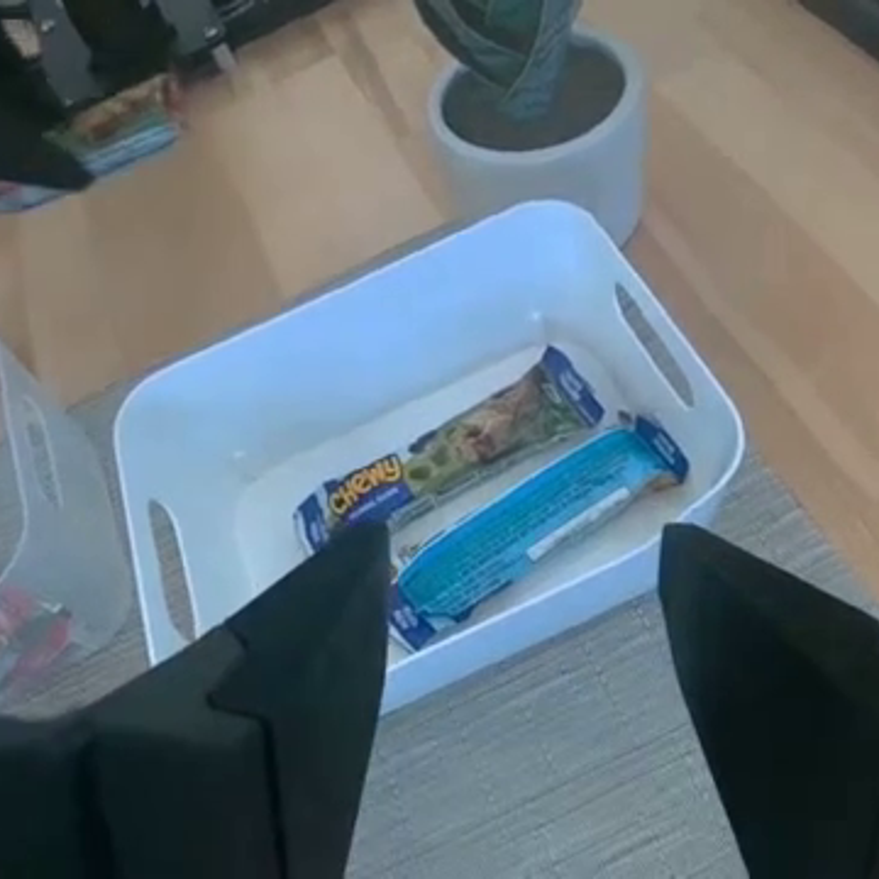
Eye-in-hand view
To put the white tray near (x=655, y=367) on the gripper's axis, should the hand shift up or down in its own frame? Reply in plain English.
To aim directly at the white tray near (x=655, y=367), the end effector must shift, in its own frame, down.
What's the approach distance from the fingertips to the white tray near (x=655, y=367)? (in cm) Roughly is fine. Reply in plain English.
The approach-axis offset between the TCP and the white tray near (x=655, y=367) is 18 cm.
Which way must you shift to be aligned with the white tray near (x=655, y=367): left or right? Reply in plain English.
To center on the white tray near (x=655, y=367), the arm must translate right.
